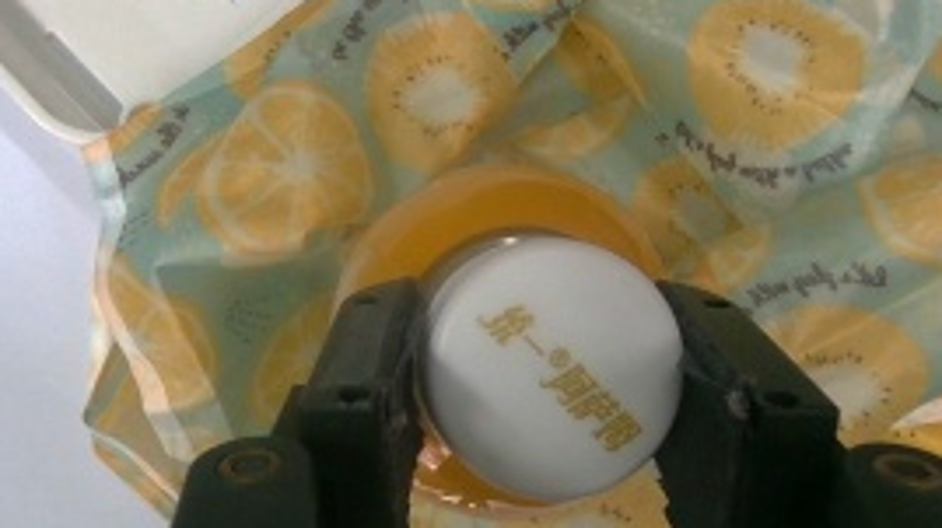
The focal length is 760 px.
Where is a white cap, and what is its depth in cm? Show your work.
Location: (555, 337)
Edge pixels: (551, 239), (551, 498)
Span in the image = 498 − 239 = 259 px
True span ≈ 3.2 cm
Depth = focal length × true span / span in the image = 760 × 3.2 / 259 = 9.4 cm
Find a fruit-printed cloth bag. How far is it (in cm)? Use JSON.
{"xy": [782, 61], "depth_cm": 20.7}
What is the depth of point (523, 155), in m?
0.26
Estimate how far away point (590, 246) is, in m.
0.10
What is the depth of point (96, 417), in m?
0.22
